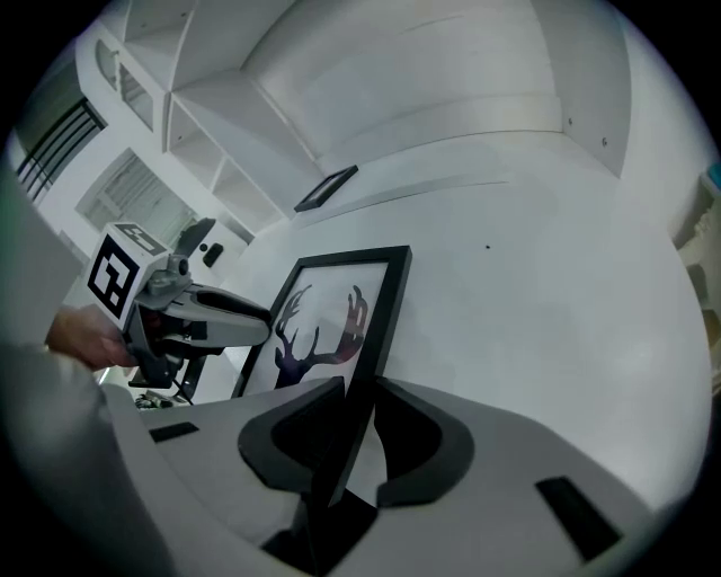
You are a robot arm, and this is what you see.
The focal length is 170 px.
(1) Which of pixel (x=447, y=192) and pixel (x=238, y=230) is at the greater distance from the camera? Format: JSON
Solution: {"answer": "pixel (x=238, y=230)"}
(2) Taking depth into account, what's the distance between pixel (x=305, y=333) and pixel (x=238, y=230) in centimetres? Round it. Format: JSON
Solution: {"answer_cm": 135}
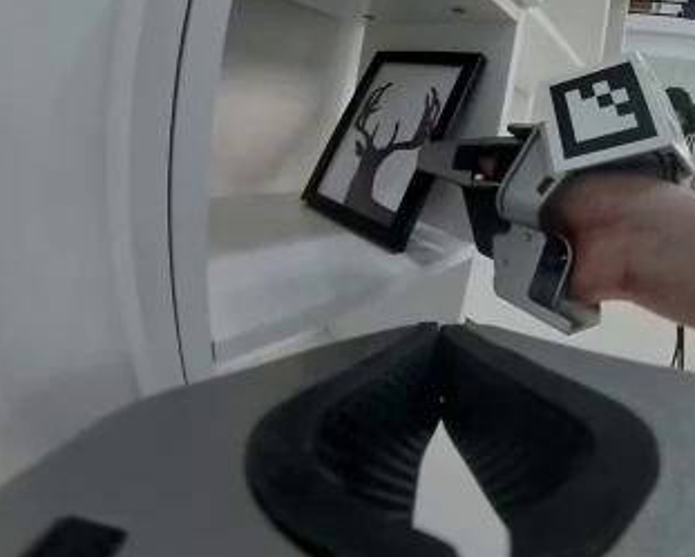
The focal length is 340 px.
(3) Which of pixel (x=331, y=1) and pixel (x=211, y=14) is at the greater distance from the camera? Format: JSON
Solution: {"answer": "pixel (x=331, y=1)"}
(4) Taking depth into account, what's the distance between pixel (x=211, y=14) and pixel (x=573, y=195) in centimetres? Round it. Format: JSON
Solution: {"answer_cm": 19}
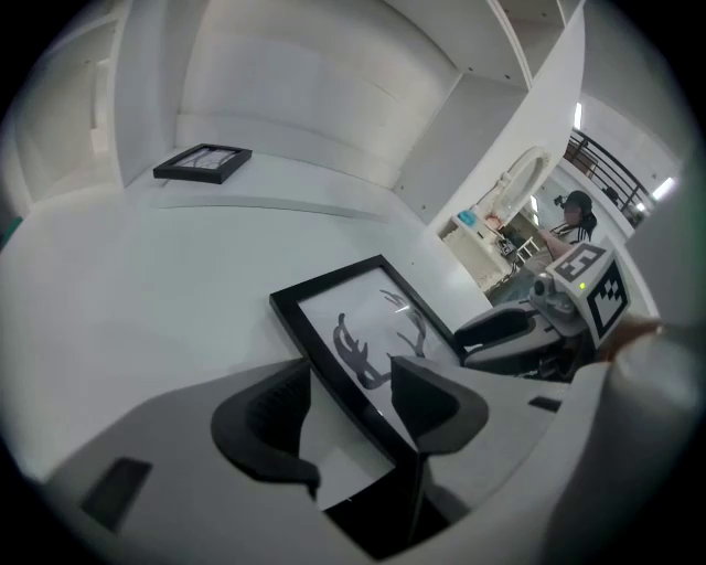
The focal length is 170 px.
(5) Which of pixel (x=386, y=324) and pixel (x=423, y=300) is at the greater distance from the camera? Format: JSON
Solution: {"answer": "pixel (x=423, y=300)"}
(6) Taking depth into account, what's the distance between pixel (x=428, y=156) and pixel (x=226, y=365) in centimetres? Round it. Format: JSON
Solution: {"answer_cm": 67}
